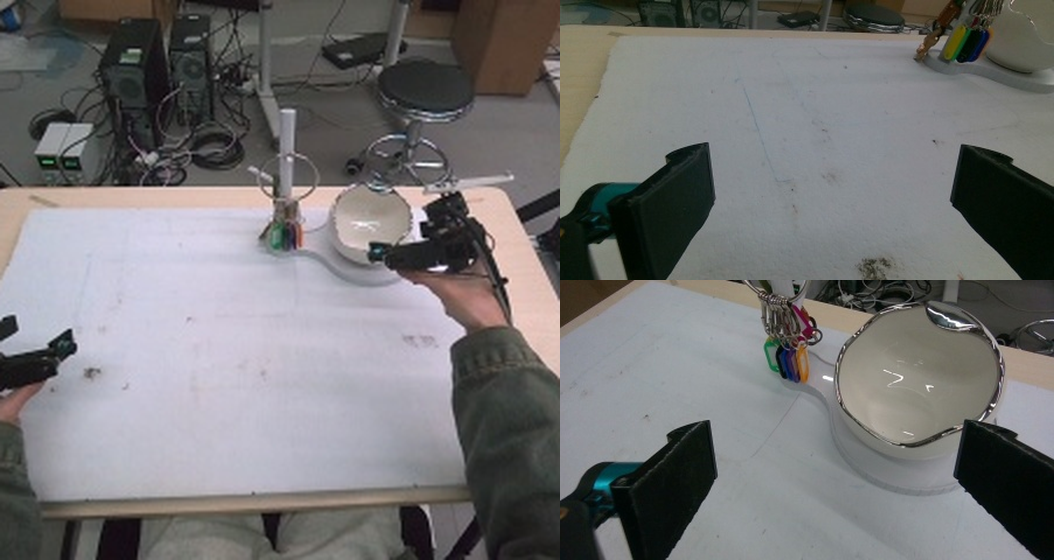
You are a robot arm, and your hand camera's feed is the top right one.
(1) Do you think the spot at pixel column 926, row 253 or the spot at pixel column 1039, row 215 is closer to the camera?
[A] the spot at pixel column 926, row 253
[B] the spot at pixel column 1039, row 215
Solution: B
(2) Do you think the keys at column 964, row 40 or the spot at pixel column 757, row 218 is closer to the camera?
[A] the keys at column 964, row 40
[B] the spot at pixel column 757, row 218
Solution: B
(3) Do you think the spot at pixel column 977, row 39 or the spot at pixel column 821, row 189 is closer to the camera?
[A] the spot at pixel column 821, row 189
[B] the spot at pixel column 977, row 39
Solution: A
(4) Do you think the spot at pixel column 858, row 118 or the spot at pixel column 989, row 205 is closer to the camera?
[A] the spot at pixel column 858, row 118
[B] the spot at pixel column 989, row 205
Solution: B
